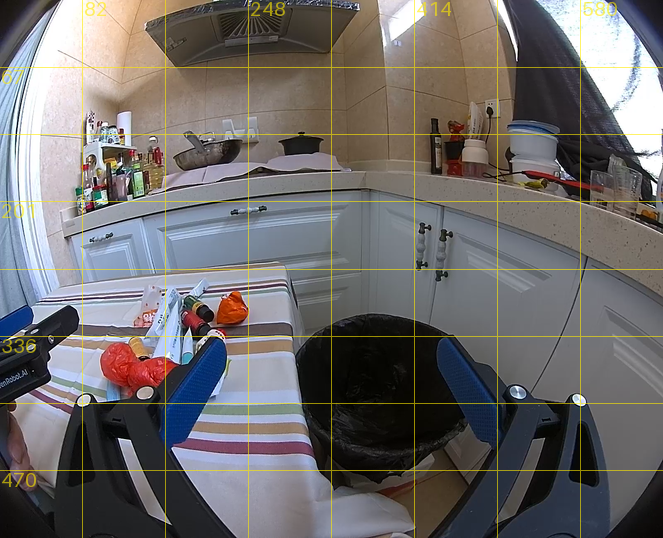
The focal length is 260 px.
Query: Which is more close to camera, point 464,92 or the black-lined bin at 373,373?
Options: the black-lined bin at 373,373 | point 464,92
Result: the black-lined bin at 373,373
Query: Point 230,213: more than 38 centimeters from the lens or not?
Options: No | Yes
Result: Yes
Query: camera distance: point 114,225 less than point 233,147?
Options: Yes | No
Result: Yes
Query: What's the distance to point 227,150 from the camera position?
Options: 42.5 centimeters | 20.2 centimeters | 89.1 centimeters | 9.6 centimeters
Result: 89.1 centimeters
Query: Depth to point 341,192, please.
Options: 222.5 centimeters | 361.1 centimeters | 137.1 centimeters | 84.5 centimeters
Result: 84.5 centimeters
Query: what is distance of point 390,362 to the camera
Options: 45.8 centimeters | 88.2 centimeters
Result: 45.8 centimeters
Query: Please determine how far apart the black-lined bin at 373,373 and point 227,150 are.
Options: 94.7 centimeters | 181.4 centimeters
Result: 94.7 centimeters
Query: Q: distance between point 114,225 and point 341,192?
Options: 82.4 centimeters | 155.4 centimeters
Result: 82.4 centimeters
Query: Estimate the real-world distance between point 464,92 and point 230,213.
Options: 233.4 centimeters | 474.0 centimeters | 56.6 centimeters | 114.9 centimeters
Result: 114.9 centimeters
